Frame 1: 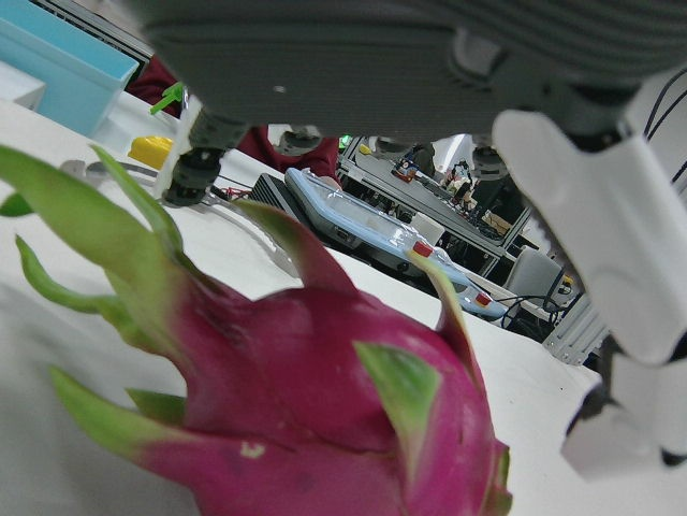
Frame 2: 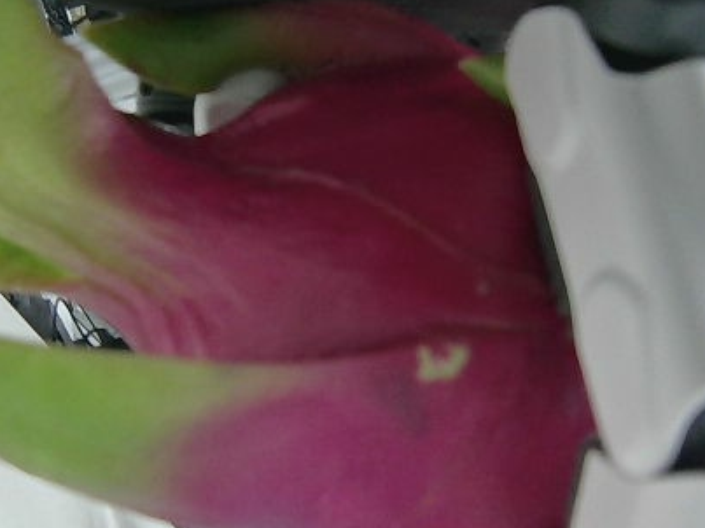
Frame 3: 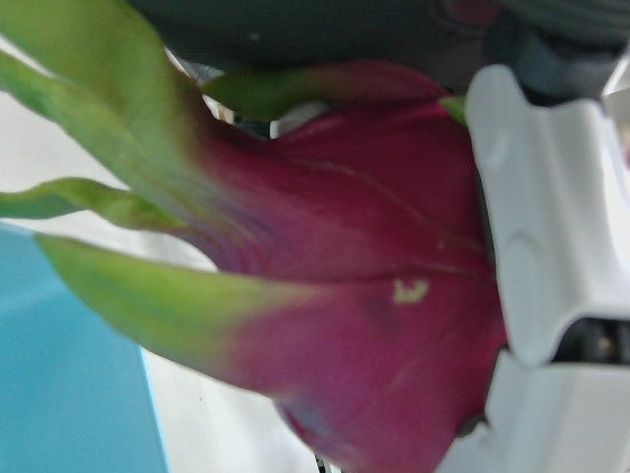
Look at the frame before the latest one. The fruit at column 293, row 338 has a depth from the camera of 93 mm.
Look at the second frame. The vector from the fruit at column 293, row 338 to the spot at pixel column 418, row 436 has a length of 18 mm.
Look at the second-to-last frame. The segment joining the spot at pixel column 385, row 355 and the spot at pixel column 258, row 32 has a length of 41 mm.
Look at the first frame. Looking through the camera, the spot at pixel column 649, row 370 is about 75 mm away.
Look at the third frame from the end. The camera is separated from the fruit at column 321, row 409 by 138 mm.
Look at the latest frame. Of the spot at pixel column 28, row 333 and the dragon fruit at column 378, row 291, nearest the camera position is the dragon fruit at column 378, row 291.
